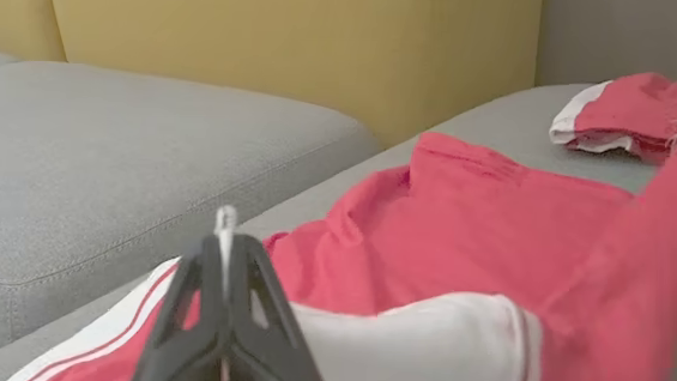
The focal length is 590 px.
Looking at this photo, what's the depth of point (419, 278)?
341 mm or so.
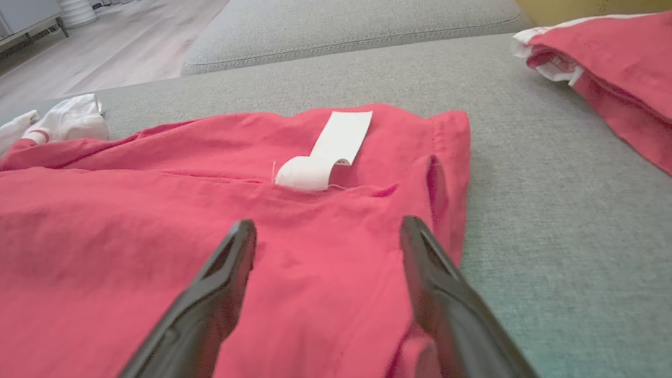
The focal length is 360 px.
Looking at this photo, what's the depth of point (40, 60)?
2064 mm or so.
